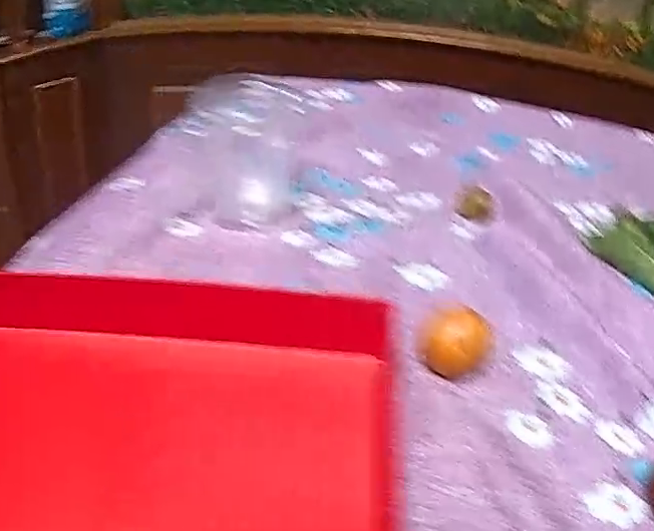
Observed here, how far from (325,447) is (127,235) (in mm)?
227

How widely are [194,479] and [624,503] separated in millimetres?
178

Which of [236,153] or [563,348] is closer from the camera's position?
[563,348]

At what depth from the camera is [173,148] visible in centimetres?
52.5

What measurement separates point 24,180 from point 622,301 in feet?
4.700

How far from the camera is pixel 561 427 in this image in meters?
0.260

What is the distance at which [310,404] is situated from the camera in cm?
26.6

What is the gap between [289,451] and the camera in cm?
24.3

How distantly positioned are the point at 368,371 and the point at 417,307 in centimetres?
6.7

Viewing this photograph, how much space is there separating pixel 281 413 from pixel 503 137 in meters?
0.431

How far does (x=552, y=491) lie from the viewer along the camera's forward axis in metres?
0.228

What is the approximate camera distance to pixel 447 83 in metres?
1.298

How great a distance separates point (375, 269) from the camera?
1.222 ft

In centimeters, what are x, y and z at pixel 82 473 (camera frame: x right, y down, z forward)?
(-10.3, 7.5, 22.7)

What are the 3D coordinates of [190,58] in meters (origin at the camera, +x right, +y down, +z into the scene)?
(-0.332, -0.482, 1.347)

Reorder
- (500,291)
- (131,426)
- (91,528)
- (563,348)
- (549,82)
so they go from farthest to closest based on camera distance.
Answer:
(549,82) > (500,291) > (563,348) > (131,426) > (91,528)

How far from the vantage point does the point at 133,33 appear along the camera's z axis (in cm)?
131.2

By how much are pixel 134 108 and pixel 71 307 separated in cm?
125.0

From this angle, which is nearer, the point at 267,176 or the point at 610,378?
the point at 610,378

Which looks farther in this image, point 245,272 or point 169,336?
point 245,272

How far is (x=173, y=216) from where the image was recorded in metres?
0.424

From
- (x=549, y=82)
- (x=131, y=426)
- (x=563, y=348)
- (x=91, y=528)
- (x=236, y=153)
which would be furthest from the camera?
(x=549, y=82)

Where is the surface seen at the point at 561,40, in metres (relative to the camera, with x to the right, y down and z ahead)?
(0.478, -0.533, 1.265)
